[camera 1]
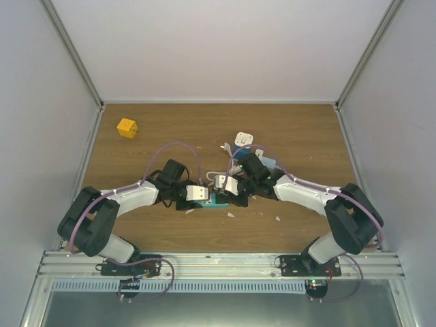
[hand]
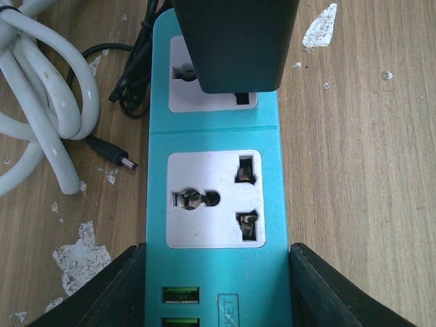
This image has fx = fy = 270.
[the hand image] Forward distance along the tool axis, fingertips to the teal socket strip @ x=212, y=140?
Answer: The teal socket strip @ x=212, y=140: 2.1 cm.
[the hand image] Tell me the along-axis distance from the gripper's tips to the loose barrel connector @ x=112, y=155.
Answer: Around 4.8 cm to go.
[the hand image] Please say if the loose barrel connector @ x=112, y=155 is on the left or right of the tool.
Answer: Left, I think.
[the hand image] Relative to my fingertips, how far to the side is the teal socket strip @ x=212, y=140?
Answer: It comes to 0.2 cm left.
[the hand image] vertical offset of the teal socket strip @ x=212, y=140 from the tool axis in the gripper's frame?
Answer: Offset is 3.9 cm up.
